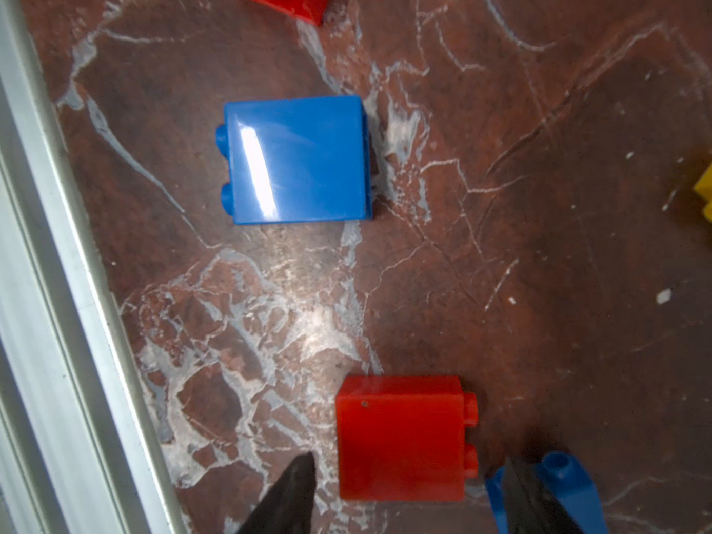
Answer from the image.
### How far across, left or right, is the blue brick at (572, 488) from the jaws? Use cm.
Looks like 5.2 cm right.

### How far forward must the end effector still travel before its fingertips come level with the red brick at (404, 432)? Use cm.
1.1 cm.

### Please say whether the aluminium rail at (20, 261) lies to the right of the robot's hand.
No.

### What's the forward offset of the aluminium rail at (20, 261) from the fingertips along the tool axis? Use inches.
I'd say 1.8 in.

